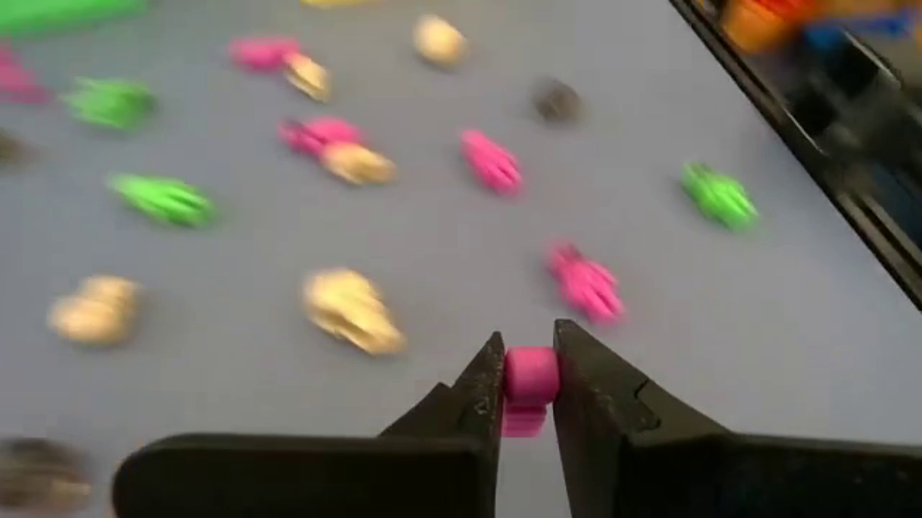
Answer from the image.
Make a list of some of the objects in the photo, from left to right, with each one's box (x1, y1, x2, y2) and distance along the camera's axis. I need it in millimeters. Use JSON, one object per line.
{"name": "dark brown round object", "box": [0, 437, 89, 511], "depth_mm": 126}
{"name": "beige plastic toy", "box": [49, 276, 140, 347], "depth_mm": 157}
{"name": "green plastic toy", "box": [63, 79, 154, 130], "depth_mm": 225}
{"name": "green plastic toy", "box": [109, 174, 215, 226], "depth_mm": 191}
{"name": "pink plastic toy", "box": [229, 37, 301, 72], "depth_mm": 262}
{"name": "pink plastic toy", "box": [279, 118, 363, 157], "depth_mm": 221}
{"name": "beige plastic toy", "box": [285, 53, 331, 102], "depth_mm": 250}
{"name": "beige plastic toy", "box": [303, 269, 403, 355], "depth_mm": 158}
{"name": "beige plastic toy", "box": [321, 142, 396, 184], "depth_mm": 210}
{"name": "beige plastic toy", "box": [415, 16, 467, 68], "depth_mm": 270}
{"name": "pink plastic toy", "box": [461, 131, 522, 196], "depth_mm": 215}
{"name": "dark brown round object", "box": [533, 79, 581, 122], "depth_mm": 246}
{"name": "pink plastic toy", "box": [549, 243, 624, 322], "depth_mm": 177}
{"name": "green plastic toy", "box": [683, 163, 758, 230], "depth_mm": 209}

